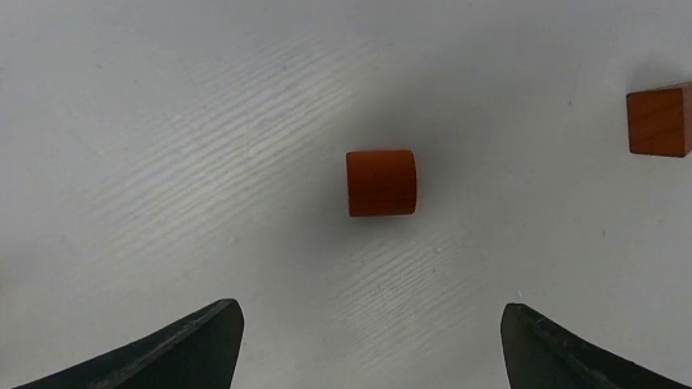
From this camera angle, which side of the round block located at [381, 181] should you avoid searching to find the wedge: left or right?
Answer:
Left.
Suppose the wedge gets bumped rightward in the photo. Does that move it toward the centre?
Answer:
No.
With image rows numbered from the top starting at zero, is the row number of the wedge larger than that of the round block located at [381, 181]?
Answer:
No.
